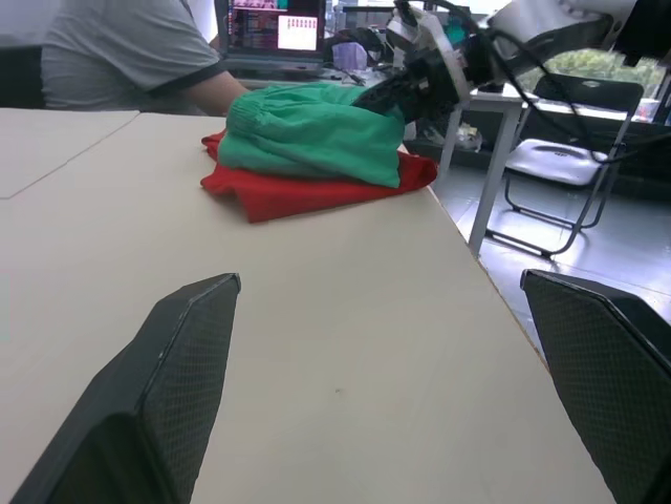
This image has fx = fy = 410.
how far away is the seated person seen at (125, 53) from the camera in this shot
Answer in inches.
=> 32.6
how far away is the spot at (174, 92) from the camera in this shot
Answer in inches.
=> 35.0
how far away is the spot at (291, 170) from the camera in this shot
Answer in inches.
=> 16.0
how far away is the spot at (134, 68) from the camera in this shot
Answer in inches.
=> 33.1
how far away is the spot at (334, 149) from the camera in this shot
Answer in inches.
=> 16.0
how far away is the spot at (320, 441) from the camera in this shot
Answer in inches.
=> 6.7
